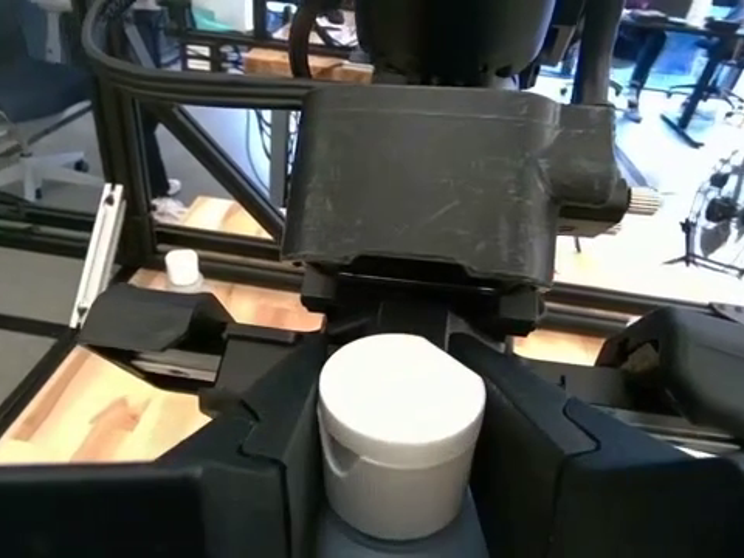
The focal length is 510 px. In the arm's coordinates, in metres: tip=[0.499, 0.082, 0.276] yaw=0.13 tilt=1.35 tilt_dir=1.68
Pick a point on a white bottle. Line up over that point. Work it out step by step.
White bottle: at (400, 394)
Where the gripper would land: (399, 359)
Offset right in the picture: about -0.004 m
Offset up in the picture: about -0.027 m
Picture right, in the arm's axes = (cos(yaw), sin(yaw)) = (cos(0.13), sin(0.13)) = (0.992, 0.130)
Picture up, in the arm's axes = (-sin(yaw), cos(yaw)) = (-0.130, 0.992)
Move = offset right * picture right + offset up * picture up = -0.004 * (0.992, 0.130) + (-0.027) * (-0.130, 0.992) = (0.000, -0.027) m
New position = tip + move = (0.499, 0.082) + (0.000, -0.027) = (0.499, 0.055) m
Distance to move = sqrt(0.000^2 + (-0.027)^2) = 0.027 m
Lined up before the move (within 0.02 m)? 0.027 >= 0.02, so no
